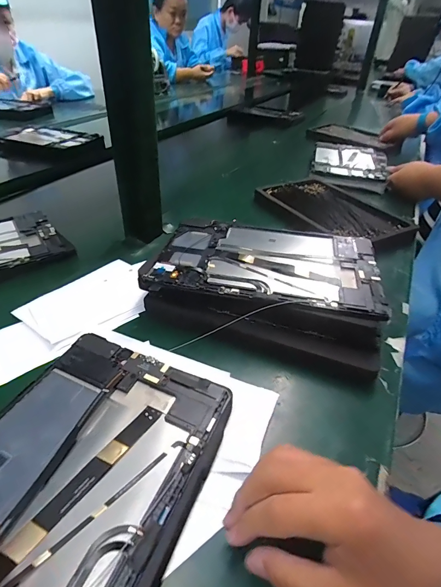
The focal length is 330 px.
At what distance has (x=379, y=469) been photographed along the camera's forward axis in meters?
0.254

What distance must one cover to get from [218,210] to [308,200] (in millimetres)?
1707

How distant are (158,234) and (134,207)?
0.058 metres

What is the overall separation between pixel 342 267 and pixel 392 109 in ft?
4.380

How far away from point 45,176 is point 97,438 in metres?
0.729

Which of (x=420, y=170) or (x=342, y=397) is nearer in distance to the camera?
(x=342, y=397)

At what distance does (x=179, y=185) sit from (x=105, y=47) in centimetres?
201.2

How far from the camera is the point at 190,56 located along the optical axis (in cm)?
189.7

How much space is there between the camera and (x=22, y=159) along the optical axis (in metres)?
0.818

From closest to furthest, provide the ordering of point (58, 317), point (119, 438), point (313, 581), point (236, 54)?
point (313, 581) → point (119, 438) → point (58, 317) → point (236, 54)

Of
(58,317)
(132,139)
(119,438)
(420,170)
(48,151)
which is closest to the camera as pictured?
(119,438)

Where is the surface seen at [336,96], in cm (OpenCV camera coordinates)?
(67.3, -114.8, 194.4)

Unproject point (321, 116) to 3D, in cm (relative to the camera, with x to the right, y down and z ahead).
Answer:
(66.4, -116.2, 218.8)

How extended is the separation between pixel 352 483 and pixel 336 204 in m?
0.523

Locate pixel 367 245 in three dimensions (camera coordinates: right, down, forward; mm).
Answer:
(176, -58, 398)

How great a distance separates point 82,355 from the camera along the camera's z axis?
0.291m

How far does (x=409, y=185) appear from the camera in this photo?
68.6 centimetres

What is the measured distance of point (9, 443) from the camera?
23.4 centimetres

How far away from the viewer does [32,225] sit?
1.658ft

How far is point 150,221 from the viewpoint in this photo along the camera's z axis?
1.538 feet

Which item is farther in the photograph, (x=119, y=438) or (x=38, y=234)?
(x=38, y=234)

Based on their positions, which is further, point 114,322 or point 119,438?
point 114,322

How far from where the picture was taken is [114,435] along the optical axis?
24.1 cm
